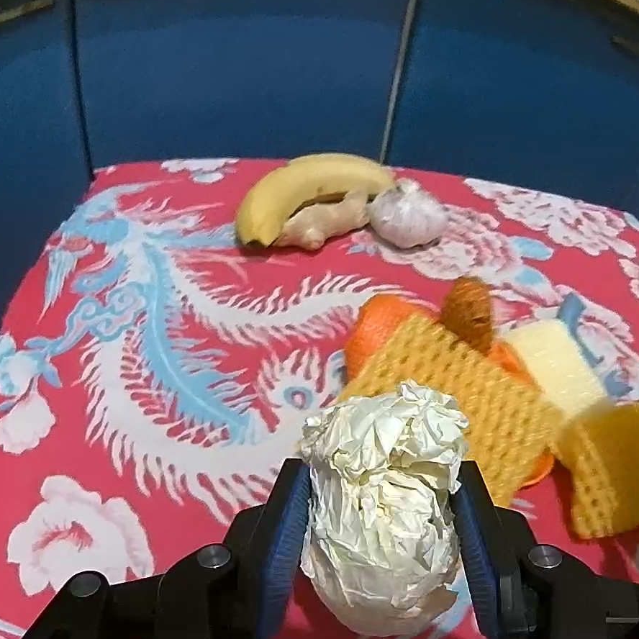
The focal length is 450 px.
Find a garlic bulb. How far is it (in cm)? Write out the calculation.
Position in the image: (405, 209)
Endpoints: (382, 193), (432, 243)
Size in the image = sqrt((432 - 382)^2 + (243 - 193)^2) = 71 px
Actual size ≈ 5.0 cm
Depth = focal length * actual size / size in the image = 450 * 5.0 / 71 = 31.7 cm
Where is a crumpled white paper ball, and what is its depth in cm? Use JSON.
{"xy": [383, 512], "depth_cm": 9.9}
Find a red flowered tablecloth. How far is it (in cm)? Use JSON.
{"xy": [107, 441], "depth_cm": 18.0}
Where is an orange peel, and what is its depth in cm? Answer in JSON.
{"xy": [467, 304], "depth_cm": 18.0}
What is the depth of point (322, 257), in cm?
29.2
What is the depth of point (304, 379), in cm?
22.3
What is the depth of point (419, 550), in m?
0.096
